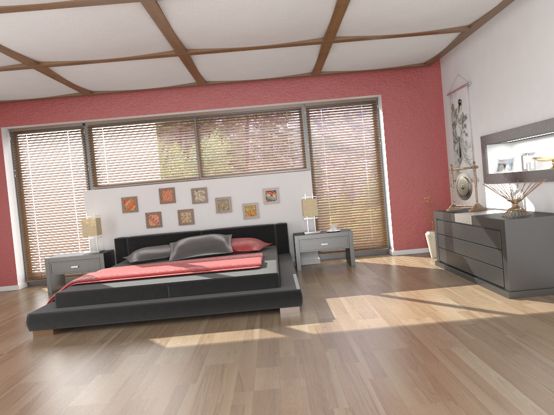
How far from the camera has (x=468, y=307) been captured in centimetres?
369

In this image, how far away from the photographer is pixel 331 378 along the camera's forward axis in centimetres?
257

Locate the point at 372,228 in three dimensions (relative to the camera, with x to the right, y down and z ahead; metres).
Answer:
(1.29, 0.28, 6.73)

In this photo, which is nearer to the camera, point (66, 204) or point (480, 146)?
point (480, 146)

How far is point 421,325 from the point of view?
132 inches

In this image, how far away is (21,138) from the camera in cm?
663

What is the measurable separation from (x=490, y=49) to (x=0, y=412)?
506 centimetres

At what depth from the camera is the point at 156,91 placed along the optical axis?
645cm

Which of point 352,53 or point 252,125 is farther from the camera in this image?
point 252,125

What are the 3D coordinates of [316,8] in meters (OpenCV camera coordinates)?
(0.30, -1.53, 3.85)

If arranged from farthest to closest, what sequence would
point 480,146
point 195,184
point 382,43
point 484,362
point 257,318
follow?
point 195,184 → point 480,146 → point 382,43 → point 257,318 → point 484,362

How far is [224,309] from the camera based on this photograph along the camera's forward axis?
398 centimetres

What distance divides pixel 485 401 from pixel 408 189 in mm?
4568

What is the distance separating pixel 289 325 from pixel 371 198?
3408 mm

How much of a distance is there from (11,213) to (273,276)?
4.19 metres

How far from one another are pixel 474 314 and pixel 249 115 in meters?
4.15

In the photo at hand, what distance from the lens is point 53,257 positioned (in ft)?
19.6

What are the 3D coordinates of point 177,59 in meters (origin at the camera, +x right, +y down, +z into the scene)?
(-1.00, -1.48, 5.01)

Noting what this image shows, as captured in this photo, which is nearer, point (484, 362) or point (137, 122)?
point (484, 362)

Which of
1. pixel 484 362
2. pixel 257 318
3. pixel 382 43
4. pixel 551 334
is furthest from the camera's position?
pixel 382 43

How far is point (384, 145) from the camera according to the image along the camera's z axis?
21.5 ft

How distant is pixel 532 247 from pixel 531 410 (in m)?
2.08

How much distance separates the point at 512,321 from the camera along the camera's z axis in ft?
10.7
